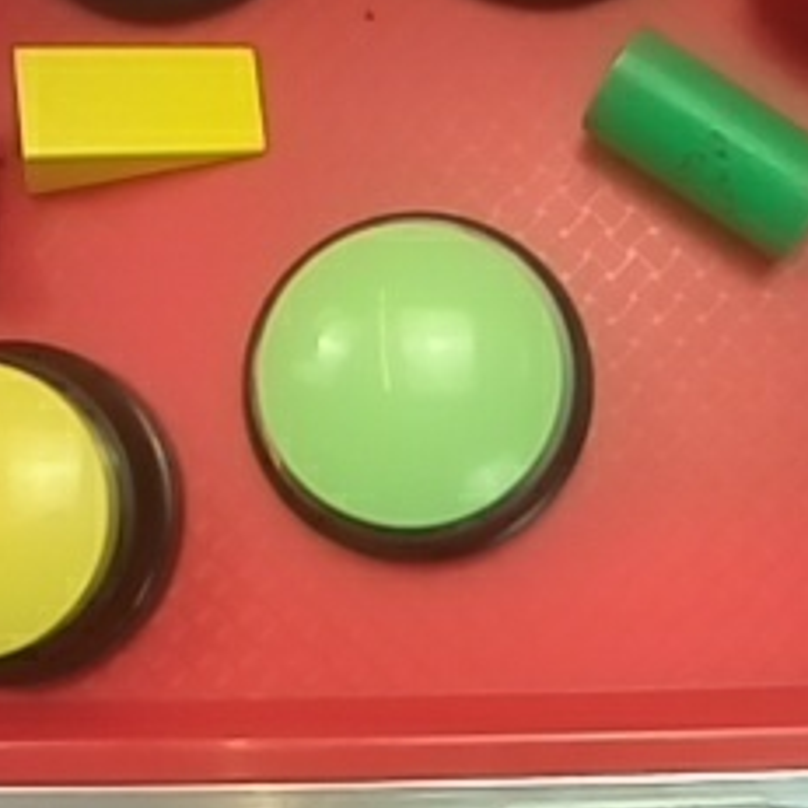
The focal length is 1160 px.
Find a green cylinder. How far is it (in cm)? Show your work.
Location: (662, 113)
Edge pixels: (680, 195), (747, 93)
Apparent size = √((747 - 680)² + (195 - 93)²) = 122 px
Actual size ≈ 2.8 cm
Distance from the camera = focal length × actual size / apparent size = 1160 × 2.8 / 122 = 26.6 cm
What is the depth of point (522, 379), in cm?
26.5
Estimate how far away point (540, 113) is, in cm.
29.9
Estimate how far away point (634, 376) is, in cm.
29.5
